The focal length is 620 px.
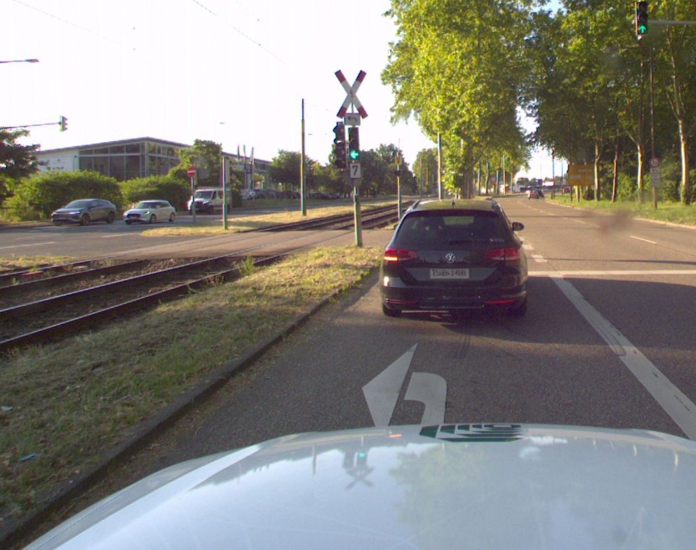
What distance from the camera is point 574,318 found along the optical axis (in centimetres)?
725

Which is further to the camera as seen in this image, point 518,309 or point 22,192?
point 22,192

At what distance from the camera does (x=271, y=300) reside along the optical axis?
845cm

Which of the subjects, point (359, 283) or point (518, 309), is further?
point (359, 283)

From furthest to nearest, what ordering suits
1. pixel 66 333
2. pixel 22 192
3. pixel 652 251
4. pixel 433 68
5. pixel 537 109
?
pixel 537 109
pixel 22 192
pixel 433 68
pixel 652 251
pixel 66 333

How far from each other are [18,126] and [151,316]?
1340 inches

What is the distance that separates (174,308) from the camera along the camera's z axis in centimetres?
870

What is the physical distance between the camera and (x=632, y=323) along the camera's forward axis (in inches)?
267

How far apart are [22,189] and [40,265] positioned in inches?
1570

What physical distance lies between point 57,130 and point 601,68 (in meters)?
34.6

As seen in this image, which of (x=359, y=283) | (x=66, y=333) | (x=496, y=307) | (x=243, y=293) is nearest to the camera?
(x=496, y=307)

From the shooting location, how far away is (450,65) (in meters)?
33.4

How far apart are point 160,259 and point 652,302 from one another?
12.4m

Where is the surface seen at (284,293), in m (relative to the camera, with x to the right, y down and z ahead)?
(-0.79, 0.22, 9.02)

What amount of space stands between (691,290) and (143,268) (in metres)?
12.3

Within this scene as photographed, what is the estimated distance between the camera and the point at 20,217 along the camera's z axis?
47184 mm

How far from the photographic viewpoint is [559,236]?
19.9m

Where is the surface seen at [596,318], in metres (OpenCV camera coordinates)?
(3.00, 0.53, 7.12)

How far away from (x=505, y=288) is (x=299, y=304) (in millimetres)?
2905

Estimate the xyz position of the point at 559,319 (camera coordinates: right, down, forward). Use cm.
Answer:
(252, 53, 710)

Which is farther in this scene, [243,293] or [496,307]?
[243,293]

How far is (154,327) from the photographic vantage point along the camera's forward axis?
745 cm

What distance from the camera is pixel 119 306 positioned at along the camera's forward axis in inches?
370
